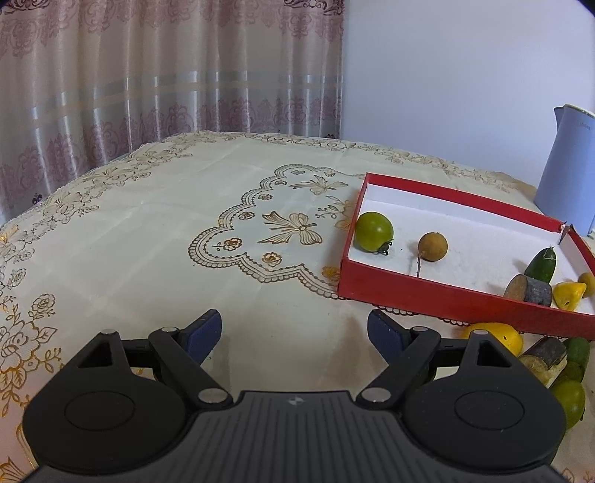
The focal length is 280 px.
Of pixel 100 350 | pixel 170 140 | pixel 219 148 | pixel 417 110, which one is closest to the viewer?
pixel 100 350

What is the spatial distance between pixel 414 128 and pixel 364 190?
3.384 feet

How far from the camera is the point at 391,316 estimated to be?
0.184 metres

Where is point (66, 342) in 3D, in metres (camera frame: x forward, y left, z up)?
(0.141, 0.166, -0.069)

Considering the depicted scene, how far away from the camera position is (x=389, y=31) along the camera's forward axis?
912mm

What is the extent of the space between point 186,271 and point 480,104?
124.3 centimetres

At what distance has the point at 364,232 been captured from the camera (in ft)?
0.762

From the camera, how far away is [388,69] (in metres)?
1.019

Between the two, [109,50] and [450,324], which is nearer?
[450,324]

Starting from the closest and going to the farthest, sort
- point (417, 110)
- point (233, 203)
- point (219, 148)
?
point (233, 203) < point (219, 148) < point (417, 110)

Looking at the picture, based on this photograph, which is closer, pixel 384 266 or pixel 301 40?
pixel 384 266

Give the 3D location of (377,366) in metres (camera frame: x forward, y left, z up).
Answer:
(0.151, -0.049, -0.072)

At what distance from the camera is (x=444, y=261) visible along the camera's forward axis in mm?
236

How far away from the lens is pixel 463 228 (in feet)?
0.942

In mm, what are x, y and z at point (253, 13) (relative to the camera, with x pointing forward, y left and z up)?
(718, 149, 823)

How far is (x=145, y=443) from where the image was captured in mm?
41

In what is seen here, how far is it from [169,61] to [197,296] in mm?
856

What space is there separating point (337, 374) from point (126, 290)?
0.565ft

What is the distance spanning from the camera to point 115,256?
23.0cm

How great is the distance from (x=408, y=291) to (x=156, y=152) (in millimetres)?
578

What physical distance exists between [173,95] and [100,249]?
0.738 metres

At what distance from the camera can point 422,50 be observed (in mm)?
887

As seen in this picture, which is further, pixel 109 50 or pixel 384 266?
pixel 109 50
